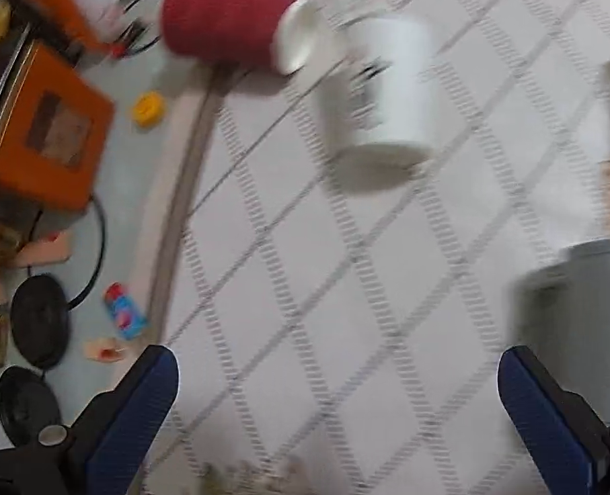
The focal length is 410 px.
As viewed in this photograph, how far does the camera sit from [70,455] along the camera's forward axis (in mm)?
67

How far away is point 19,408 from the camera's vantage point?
1.022 feet

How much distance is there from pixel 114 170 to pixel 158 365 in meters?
0.291

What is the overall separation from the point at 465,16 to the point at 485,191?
0.154 m

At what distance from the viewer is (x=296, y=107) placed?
301 millimetres

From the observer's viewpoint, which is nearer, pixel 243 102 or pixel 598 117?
pixel 598 117

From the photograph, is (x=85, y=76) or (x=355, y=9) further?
(x=85, y=76)

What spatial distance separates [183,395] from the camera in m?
0.280

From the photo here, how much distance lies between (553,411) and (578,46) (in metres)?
0.312

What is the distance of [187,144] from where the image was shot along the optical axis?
320mm

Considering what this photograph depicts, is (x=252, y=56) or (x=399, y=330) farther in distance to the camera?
(x=252, y=56)

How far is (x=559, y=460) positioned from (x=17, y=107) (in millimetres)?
362

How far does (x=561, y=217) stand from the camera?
0.236m

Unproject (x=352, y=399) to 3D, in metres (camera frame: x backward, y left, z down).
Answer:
(-0.250, -0.029, 0.098)

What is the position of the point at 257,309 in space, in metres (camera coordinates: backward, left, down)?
(-0.278, 0.033, 0.042)

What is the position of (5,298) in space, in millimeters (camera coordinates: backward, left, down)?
(-347, 315, 56)

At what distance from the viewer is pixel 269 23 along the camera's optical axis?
0.254m

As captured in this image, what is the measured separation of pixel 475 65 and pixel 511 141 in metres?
0.068

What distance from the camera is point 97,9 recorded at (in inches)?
13.03

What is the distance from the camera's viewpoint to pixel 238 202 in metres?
0.297

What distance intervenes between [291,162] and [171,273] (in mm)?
122

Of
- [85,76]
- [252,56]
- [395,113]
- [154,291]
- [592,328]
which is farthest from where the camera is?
[85,76]

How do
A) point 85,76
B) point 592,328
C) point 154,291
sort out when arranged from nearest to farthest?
point 592,328 → point 154,291 → point 85,76
